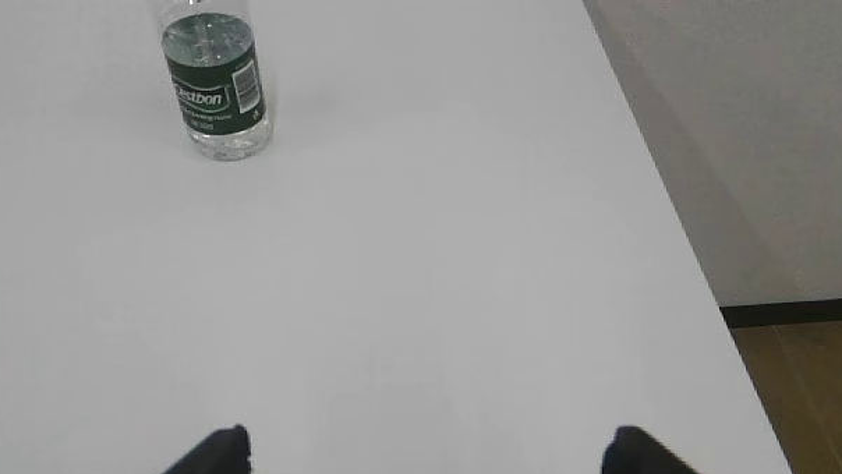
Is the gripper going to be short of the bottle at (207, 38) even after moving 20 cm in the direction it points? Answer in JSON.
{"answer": true}
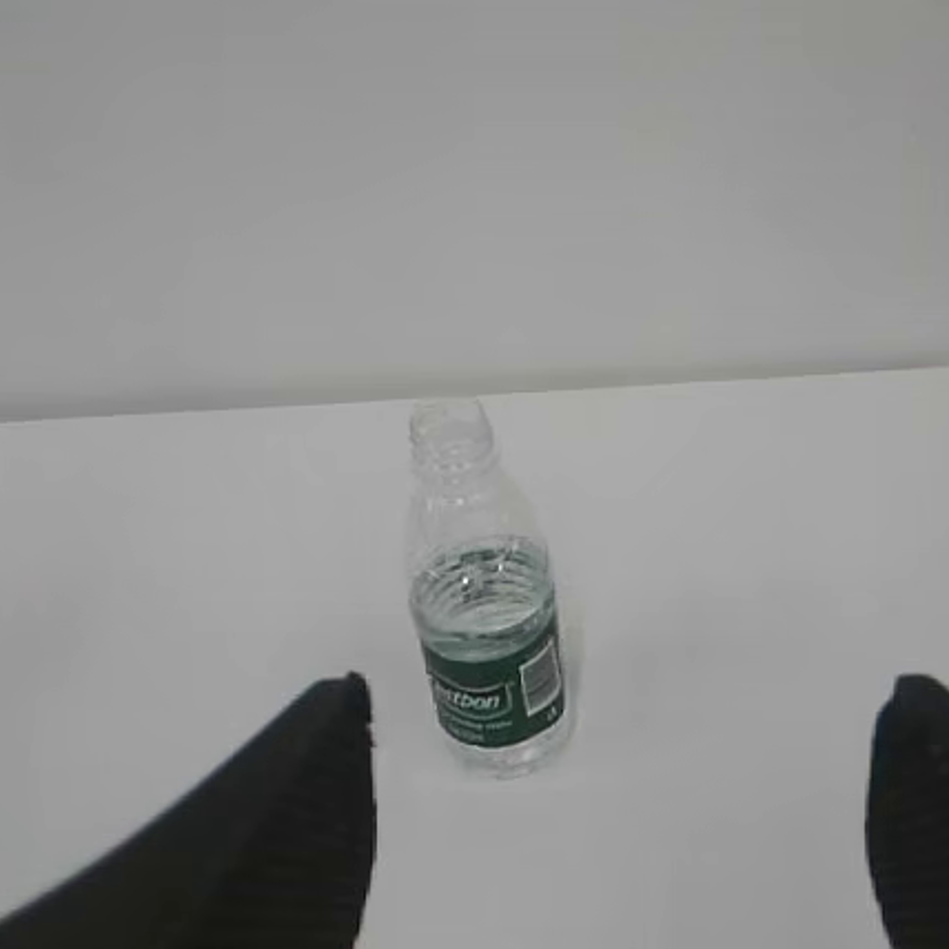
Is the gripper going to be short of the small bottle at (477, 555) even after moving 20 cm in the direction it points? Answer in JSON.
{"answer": true}
